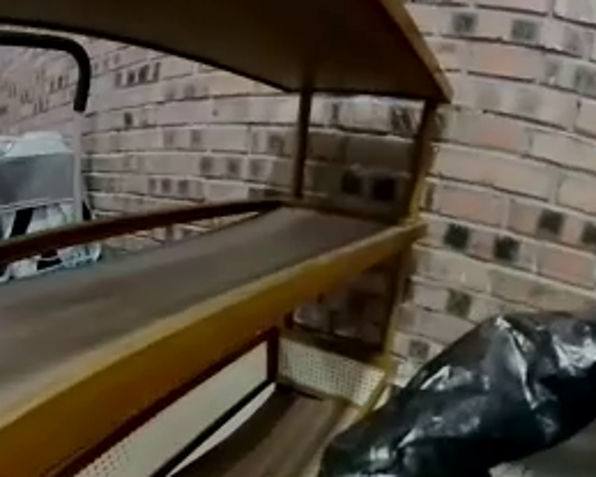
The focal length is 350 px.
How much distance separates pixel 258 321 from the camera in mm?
185

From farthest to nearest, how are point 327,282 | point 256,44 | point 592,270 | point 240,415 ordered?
point 240,415, point 592,270, point 256,44, point 327,282

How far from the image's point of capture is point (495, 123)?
52.3cm

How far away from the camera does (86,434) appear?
0.10m

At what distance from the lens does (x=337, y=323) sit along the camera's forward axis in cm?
73.0

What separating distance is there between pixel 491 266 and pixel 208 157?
0.67m

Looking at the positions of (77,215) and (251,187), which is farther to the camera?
(77,215)

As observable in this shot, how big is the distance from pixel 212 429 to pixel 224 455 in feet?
0.19

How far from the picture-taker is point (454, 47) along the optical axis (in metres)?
0.55

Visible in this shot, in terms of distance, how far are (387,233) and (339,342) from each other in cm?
36.9

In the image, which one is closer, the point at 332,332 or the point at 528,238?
the point at 528,238

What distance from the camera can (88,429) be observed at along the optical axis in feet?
0.33

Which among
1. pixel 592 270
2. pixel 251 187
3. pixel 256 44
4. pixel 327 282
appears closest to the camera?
pixel 327 282

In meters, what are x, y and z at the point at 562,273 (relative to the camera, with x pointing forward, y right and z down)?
(0.478, 0.434, 0.032)

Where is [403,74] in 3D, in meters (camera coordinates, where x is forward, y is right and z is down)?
(0.427, 0.121, -0.209)

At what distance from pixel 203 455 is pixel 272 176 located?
1.870 feet

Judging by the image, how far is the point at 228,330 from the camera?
0.542 ft

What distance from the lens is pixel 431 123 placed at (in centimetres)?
54.8

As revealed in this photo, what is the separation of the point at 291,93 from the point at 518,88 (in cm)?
41.9

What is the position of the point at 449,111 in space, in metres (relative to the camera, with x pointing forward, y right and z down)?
(0.562, 0.241, -0.224)

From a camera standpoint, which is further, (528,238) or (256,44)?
(528,238)

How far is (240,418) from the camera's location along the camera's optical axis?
0.67 meters

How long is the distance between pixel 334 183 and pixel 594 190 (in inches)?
18.02
